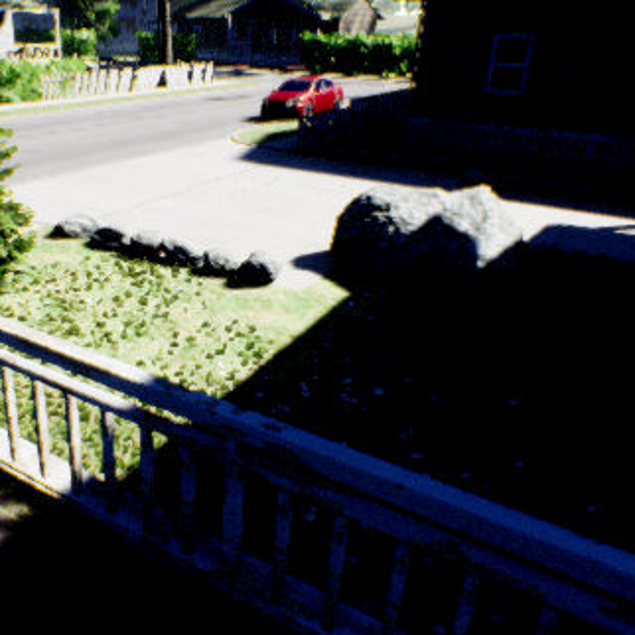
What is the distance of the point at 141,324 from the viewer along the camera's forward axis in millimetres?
7931

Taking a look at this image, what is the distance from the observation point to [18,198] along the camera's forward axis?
42.4 ft

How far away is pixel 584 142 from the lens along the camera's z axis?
62.5 ft

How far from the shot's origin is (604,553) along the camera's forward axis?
227 cm

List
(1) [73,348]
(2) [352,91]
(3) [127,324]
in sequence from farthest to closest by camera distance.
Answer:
(2) [352,91] → (3) [127,324] → (1) [73,348]

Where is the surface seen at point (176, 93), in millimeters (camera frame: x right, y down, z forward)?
(-7939, -12512, 34000)

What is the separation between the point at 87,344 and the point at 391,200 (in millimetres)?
5443

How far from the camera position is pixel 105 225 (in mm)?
10755

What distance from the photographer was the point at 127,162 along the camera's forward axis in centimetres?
1696

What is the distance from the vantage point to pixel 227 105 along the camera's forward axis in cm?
3068

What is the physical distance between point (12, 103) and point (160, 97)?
7.53 m

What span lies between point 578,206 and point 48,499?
1460cm

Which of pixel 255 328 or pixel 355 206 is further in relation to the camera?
pixel 355 206

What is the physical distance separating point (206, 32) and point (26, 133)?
184 feet

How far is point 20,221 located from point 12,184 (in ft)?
23.0

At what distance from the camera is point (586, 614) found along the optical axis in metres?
2.34

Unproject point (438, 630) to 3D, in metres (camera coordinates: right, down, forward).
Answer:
(0.74, 2.02, 4.36)

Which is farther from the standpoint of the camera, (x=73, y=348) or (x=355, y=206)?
(x=355, y=206)

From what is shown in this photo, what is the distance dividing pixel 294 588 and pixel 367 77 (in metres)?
51.1

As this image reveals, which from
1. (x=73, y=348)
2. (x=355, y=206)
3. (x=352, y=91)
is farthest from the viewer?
(x=352, y=91)

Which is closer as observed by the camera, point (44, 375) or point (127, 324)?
point (44, 375)

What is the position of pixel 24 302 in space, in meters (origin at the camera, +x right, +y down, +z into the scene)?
(-4.13, -0.21, 8.31)

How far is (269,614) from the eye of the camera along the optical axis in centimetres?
303
